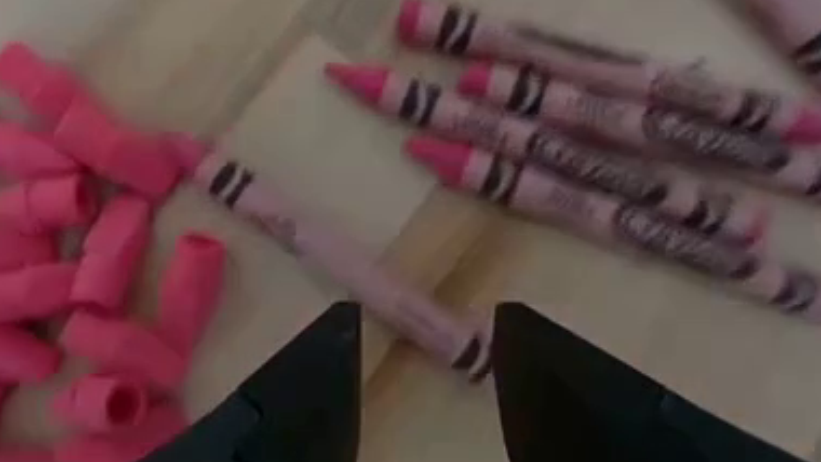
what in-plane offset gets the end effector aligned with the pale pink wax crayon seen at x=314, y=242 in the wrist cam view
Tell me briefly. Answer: 2.2 centimeters left and 0.1 centimeters up in the tool frame.
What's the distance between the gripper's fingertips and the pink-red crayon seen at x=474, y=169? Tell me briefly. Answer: The pink-red crayon seen at x=474, y=169 is 4.3 centimeters away.
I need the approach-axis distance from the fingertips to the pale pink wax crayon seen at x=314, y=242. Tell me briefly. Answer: Estimated 3.7 centimeters.
